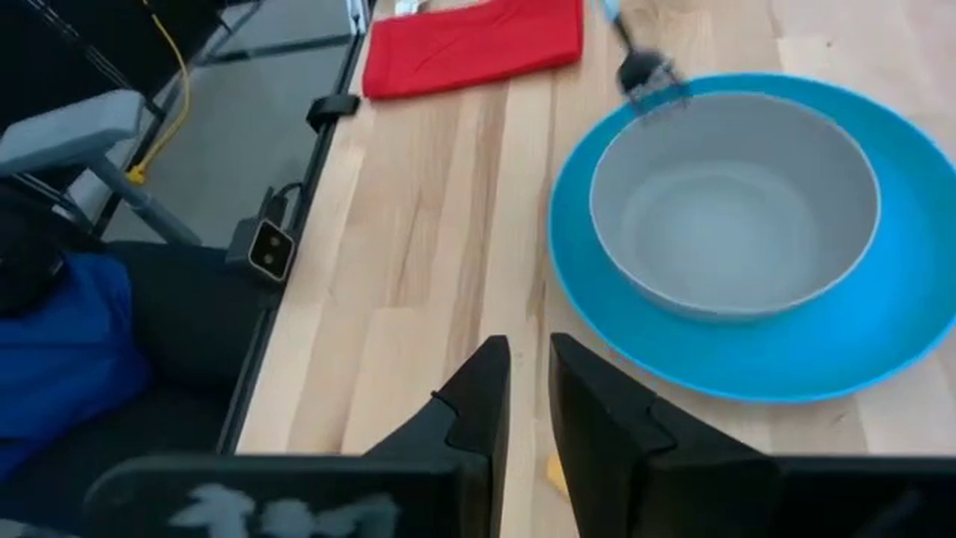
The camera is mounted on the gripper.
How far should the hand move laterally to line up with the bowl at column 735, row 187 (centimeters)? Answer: right by 17.4
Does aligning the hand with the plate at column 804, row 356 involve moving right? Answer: yes
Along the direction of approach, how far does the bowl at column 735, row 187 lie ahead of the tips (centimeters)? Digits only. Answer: 25.2
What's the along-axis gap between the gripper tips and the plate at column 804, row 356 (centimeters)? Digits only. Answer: 15.3
